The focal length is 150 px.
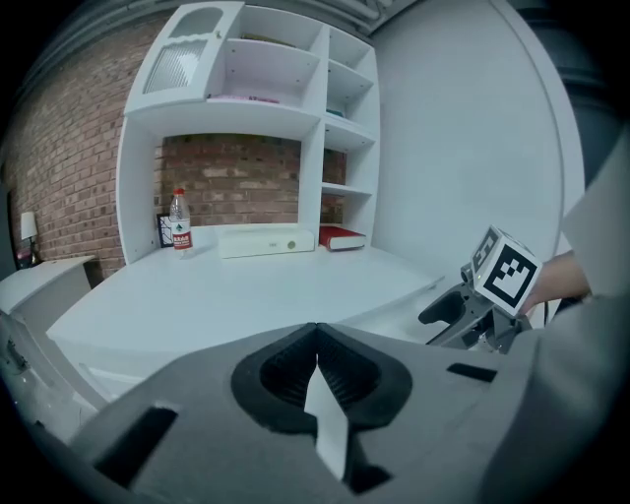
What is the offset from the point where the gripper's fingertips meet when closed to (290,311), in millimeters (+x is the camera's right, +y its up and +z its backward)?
(-47, -46, -122)

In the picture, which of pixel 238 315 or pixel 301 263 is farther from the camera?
pixel 301 263

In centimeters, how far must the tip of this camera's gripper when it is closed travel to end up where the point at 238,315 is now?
16.8

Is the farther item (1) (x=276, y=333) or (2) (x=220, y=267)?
(2) (x=220, y=267)

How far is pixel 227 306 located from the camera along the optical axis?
0.739 feet

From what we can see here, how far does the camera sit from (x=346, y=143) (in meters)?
0.602

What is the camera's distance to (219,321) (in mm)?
189

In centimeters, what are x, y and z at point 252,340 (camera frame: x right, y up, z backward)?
(-3.6, -5.2, -7.5)

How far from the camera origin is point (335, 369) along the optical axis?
0.250 ft

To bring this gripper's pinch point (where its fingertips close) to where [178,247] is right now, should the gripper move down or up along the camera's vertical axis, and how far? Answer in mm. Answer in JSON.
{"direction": "up", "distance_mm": 66}

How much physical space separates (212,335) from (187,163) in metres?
0.787

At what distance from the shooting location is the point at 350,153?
2.326ft

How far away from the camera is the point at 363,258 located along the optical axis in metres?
0.514

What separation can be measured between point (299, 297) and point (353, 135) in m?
0.652

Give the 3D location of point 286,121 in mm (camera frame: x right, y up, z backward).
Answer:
(-107, 503, -462)

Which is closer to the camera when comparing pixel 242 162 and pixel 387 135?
pixel 242 162

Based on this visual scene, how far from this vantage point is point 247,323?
196 millimetres

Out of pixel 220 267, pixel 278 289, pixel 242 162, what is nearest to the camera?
pixel 278 289

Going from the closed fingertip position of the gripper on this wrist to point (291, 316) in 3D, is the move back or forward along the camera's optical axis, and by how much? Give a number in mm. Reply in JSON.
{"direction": "forward", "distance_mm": 111}

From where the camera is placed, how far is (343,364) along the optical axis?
0.070m

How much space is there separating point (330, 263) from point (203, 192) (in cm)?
68.0

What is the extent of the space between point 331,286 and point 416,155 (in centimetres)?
93.7

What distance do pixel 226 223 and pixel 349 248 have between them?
1.999 ft

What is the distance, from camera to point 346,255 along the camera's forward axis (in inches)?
21.04

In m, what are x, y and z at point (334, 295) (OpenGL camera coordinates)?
(0.038, -0.087, -0.284)

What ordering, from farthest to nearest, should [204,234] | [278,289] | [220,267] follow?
[204,234] > [220,267] > [278,289]

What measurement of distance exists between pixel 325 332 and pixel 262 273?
30.5 cm
